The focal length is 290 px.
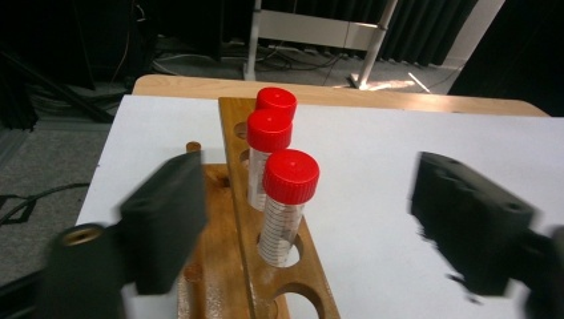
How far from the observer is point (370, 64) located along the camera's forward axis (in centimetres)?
179.9

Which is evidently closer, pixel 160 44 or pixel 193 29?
pixel 193 29

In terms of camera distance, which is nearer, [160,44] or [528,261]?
[528,261]

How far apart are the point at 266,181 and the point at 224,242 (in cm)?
12.1

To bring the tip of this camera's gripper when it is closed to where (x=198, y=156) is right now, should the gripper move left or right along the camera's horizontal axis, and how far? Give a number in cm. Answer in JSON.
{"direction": "left", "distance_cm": 3.6}

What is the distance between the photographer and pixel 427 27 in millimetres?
2184

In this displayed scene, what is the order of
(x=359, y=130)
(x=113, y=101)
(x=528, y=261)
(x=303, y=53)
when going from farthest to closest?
1. (x=303, y=53)
2. (x=113, y=101)
3. (x=359, y=130)
4. (x=528, y=261)

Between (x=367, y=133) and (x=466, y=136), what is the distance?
0.167 meters

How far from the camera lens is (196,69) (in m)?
1.731

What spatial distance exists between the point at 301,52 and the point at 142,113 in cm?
203.0

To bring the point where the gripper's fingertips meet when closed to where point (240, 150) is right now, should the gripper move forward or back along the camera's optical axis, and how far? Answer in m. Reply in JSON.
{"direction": "forward", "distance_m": 0.069}

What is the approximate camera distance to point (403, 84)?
82.88 inches

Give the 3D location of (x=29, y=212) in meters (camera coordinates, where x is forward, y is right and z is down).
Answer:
(0.885, -0.779, 0.160)

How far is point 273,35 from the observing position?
1652 mm

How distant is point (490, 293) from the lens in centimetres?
6.6

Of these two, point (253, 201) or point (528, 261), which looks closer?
point (528, 261)

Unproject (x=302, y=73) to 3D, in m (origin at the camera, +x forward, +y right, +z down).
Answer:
(1.925, 0.137, -0.576)

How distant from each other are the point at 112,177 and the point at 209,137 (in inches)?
4.08

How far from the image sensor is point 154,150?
289 millimetres

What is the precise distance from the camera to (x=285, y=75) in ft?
6.128

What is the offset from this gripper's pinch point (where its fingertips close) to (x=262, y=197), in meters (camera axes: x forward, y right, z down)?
(0.036, -0.020, 0.012)

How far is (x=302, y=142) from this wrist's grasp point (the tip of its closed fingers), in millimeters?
233

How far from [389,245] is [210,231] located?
154 millimetres

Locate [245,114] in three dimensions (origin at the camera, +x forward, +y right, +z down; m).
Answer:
(0.213, -0.027, -0.033)

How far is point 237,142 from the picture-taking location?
0.619ft

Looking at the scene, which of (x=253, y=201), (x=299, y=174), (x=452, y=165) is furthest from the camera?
(x=253, y=201)

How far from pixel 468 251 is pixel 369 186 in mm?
243
